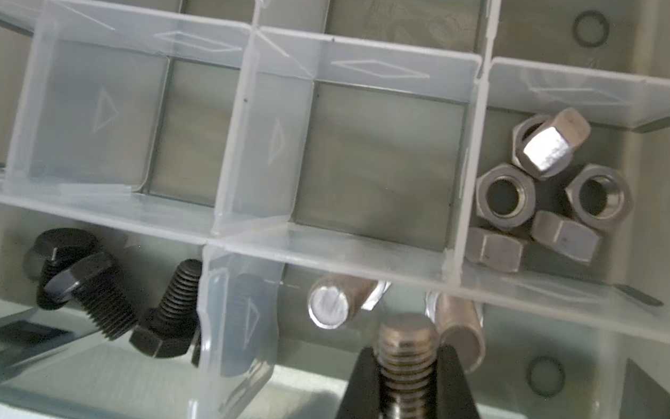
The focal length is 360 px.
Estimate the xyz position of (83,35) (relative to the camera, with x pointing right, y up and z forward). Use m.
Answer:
(-0.090, 0.060, 0.144)

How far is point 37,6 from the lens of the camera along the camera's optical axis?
142 millimetres

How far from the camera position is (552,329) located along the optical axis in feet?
0.461

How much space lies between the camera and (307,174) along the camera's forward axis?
0.545ft

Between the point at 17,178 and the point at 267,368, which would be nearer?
the point at 17,178

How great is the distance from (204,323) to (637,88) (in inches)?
5.70

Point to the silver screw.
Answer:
(405, 368)

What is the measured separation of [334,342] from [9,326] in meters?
0.141

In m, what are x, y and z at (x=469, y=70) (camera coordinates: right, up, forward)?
(0.043, 0.042, 0.105)

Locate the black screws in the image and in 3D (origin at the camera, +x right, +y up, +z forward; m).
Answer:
[95,290], at (-0.099, -0.030, 0.179)

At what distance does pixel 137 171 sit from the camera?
0.596 feet

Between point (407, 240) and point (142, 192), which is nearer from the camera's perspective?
point (407, 240)

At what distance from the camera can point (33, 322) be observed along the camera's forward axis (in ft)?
0.644

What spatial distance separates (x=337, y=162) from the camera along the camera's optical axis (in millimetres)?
163

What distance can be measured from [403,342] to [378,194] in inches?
3.35

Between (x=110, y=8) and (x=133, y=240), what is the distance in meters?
0.099

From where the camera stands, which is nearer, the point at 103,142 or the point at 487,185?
the point at 487,185

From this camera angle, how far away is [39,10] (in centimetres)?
14.8

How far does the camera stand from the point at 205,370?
0.121 m
